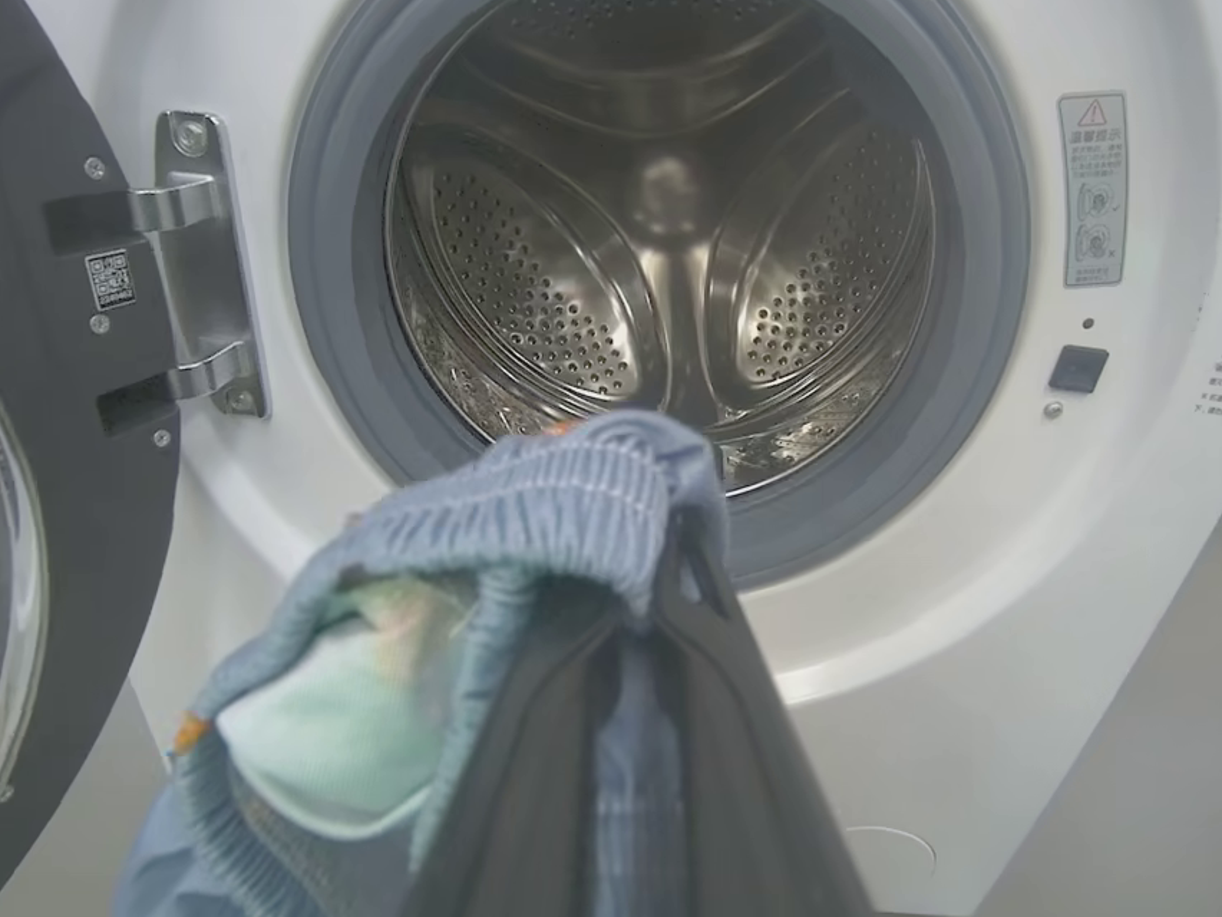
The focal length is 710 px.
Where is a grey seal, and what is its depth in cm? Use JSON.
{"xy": [340, 241], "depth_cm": 29.2}
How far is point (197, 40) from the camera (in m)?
0.254
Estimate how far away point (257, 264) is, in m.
0.295
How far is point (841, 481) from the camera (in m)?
0.358
